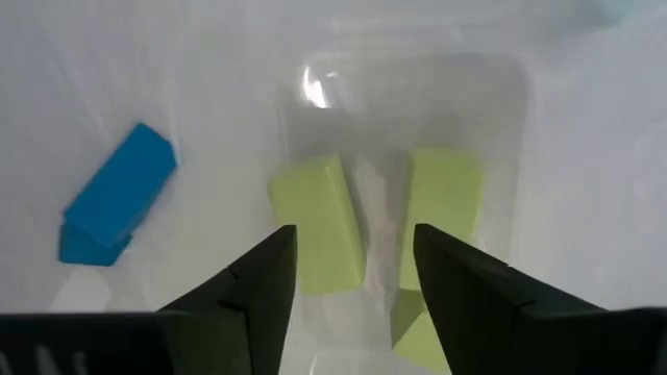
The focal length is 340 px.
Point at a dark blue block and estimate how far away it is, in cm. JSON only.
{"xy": [107, 209], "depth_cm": 18.3}
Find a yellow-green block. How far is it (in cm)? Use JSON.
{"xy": [309, 193], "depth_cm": 15.1}
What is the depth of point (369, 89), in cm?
17.0
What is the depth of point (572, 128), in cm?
16.2
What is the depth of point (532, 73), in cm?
15.8
